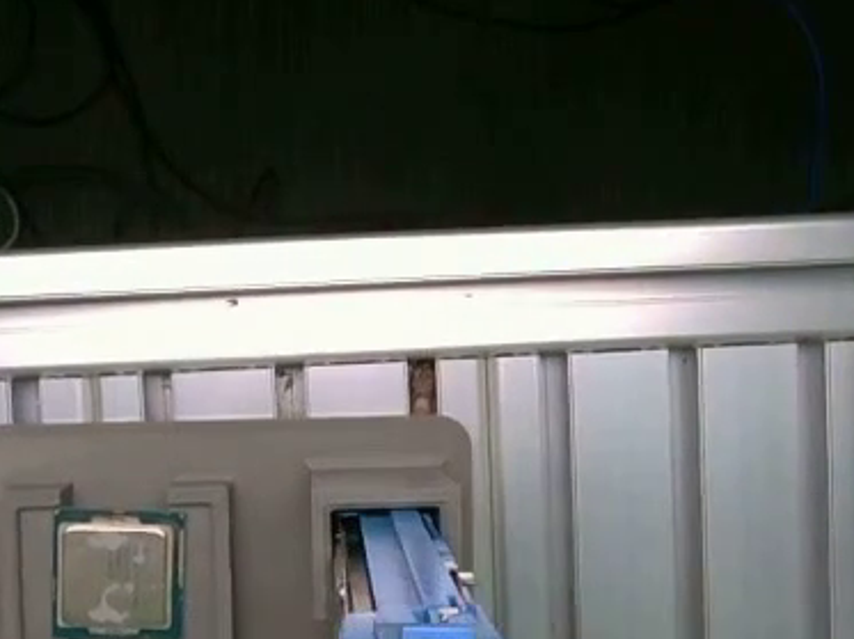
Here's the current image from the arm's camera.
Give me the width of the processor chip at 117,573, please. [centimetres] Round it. It measures about 4 centimetres.
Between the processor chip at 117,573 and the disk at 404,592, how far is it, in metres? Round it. I'd say 0.11 metres.
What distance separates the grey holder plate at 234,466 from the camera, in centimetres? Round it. The grey holder plate at 234,466 sits about 27 centimetres away.
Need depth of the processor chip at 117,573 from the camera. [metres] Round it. 0.26 metres, roughly.
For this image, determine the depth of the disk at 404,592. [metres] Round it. Its depth is about 0.17 metres.
